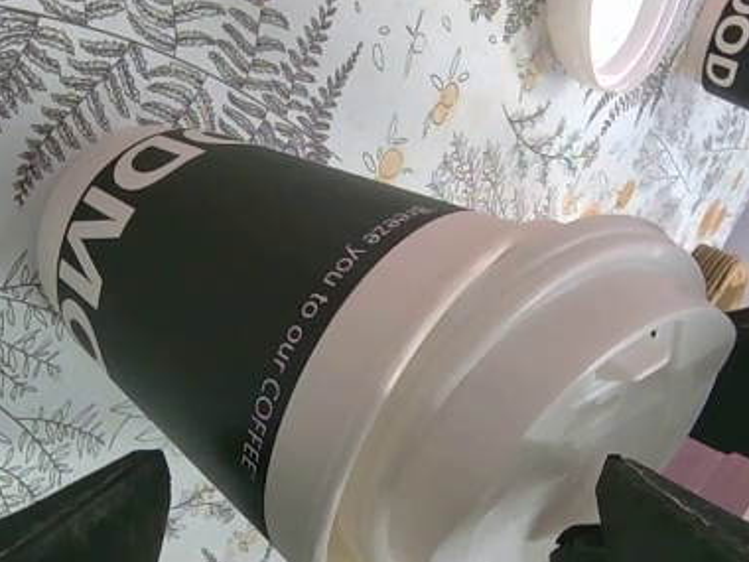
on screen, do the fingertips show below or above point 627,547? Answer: Above.
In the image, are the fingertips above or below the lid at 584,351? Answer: Below.
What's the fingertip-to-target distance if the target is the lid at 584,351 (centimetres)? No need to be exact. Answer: About 5 cm.
